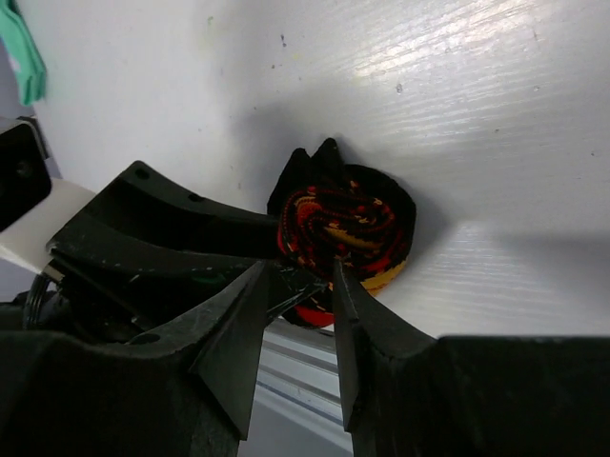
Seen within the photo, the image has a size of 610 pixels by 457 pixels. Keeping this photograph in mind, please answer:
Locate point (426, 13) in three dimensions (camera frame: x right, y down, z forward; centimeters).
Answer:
(4.4, -8.2, 14.2)

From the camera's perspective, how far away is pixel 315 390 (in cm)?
29.1

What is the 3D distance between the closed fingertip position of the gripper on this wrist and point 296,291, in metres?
0.03

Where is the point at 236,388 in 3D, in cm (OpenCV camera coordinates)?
(-2.0, 4.3, 9.8)

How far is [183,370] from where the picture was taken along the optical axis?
0.06 m

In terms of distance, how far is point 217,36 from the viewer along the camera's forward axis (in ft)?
0.75

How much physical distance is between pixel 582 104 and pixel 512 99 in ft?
0.07

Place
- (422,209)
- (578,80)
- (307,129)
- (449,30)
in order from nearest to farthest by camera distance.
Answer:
(578,80)
(449,30)
(422,209)
(307,129)

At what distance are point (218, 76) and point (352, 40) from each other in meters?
0.11

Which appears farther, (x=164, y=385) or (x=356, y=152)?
(x=356, y=152)

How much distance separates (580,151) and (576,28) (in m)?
0.04

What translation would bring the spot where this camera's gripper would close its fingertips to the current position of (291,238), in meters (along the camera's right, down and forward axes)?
(-0.004, -0.013, 0.010)

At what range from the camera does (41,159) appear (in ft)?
0.62

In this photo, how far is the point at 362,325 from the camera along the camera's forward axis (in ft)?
0.28

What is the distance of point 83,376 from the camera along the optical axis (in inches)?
1.58

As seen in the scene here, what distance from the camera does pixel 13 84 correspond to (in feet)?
2.17

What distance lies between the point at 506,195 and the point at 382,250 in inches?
2.08

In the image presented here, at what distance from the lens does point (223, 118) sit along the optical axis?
254mm

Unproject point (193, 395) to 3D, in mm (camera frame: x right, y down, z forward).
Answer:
(-21, 30, 65)

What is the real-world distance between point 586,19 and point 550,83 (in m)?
0.02

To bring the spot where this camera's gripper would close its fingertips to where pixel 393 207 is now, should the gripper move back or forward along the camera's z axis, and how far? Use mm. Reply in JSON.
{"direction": "forward", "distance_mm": 22}

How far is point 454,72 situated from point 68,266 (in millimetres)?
185

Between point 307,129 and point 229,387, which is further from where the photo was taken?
point 307,129

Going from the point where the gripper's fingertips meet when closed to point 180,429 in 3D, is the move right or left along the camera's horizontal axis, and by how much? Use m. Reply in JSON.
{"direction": "left", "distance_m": 0.018}

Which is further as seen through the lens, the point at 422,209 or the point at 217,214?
the point at 217,214

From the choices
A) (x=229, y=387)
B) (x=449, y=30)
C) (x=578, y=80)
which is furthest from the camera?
(x=449, y=30)

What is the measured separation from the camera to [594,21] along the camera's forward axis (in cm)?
11.1
